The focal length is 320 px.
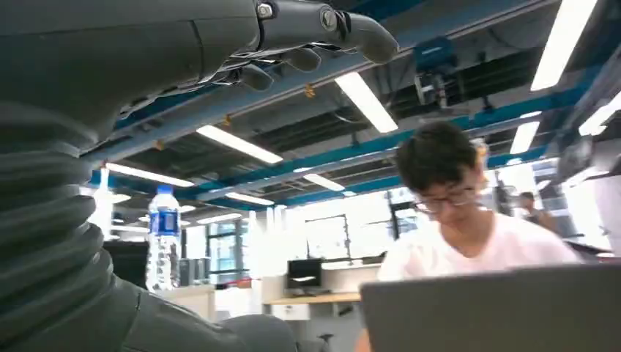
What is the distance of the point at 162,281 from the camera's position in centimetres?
65.0
